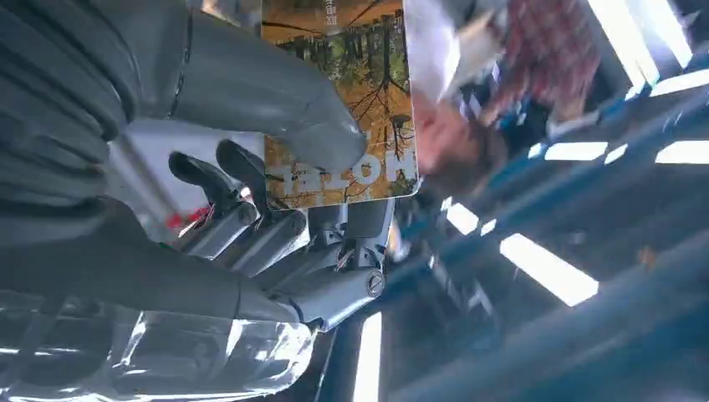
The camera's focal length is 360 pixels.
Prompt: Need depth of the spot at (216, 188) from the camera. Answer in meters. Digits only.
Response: 0.160

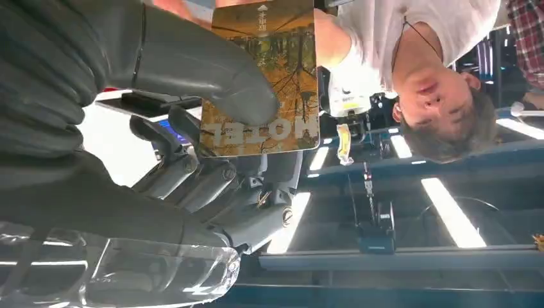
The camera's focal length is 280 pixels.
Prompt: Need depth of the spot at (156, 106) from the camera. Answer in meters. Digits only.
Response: 1.231

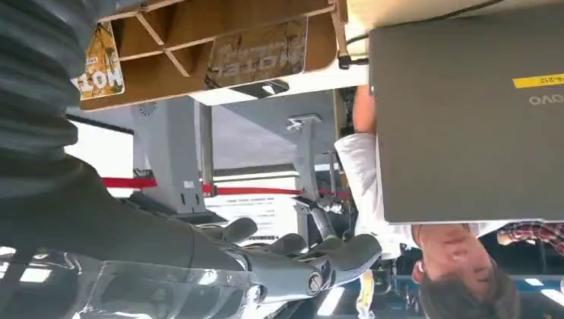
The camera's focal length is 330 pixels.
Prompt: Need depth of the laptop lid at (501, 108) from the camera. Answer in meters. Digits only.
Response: 0.330

